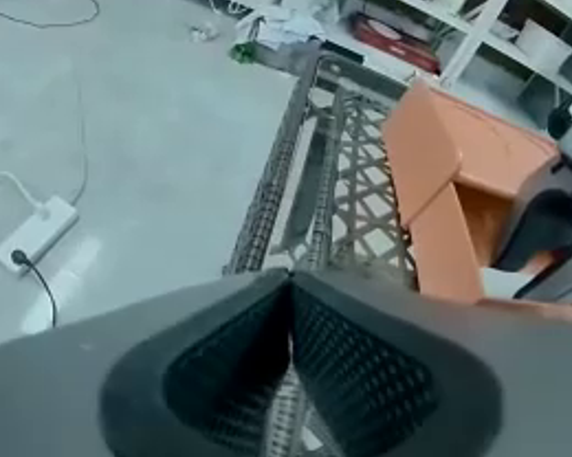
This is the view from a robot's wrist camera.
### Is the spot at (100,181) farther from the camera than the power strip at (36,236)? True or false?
True

